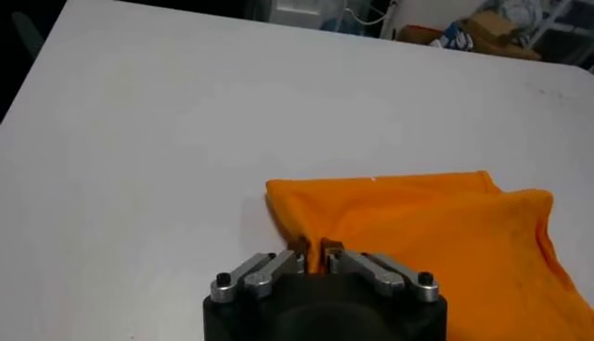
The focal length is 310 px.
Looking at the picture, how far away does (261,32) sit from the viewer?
1.594ft

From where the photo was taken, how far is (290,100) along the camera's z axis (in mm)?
381

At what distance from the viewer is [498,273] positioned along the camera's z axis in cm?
26.9

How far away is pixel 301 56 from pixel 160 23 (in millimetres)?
205

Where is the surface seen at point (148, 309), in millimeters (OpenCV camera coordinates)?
(-95, 87, 192)

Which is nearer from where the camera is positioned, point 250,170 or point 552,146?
point 250,170

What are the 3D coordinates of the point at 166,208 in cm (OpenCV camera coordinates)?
(-10.5, 2.9, 24.1)

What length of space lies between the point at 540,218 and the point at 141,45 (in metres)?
0.494

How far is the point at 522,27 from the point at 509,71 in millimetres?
2054

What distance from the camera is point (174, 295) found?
7.90 inches

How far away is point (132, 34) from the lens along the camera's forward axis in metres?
0.391

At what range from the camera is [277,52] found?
1.494 ft

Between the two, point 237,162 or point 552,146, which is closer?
point 237,162

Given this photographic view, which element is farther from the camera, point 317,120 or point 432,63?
point 432,63

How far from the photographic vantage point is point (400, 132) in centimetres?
39.7

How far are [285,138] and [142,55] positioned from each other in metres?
0.207

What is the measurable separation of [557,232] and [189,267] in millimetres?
387

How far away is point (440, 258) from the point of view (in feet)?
0.873

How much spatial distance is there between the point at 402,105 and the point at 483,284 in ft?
0.876

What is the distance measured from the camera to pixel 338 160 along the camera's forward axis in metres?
0.329

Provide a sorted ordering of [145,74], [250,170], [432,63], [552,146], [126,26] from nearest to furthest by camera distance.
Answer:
1. [250,170]
2. [145,74]
3. [126,26]
4. [552,146]
5. [432,63]

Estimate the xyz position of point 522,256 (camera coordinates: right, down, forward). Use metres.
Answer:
(0.209, 0.078, 0.282)

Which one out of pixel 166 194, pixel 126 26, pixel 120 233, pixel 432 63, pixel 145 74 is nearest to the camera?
pixel 120 233
